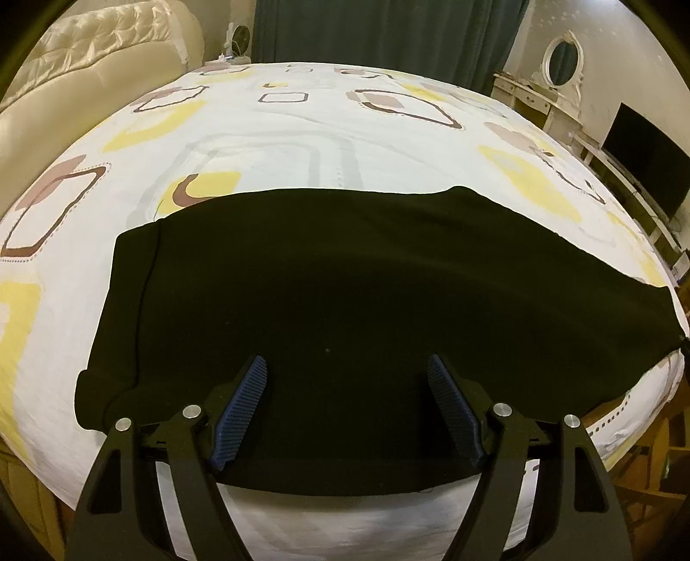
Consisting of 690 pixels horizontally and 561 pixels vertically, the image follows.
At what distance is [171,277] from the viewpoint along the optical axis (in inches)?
5.66

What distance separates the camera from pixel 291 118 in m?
0.37

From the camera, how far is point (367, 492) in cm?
8.8

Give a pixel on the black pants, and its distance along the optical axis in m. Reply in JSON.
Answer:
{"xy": [354, 294], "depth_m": 0.148}

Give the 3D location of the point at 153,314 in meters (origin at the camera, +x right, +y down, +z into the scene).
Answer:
(-0.116, 0.017, 0.126)

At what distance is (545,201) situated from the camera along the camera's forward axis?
32.3 cm

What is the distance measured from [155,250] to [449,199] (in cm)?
25.6

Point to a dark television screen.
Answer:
[642,159]

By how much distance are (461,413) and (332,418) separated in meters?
0.06

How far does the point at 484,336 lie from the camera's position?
0.474ft

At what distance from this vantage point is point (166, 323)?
12.5 cm

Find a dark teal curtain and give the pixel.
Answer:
(380, 34)

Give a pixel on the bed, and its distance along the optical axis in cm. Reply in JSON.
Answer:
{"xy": [301, 138], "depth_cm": 31.8}

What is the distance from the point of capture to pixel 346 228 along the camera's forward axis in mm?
182

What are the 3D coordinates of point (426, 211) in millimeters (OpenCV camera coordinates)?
(65, -62, 207)

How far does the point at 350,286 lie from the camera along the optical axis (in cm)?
14.9

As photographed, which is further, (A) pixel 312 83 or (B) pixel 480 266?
(A) pixel 312 83

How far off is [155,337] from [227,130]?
1.153 feet

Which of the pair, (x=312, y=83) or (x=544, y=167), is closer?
(x=544, y=167)

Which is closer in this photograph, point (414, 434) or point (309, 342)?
point (414, 434)

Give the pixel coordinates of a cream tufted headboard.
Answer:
(86, 47)

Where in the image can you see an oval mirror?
(560, 60)

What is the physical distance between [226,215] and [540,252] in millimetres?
280
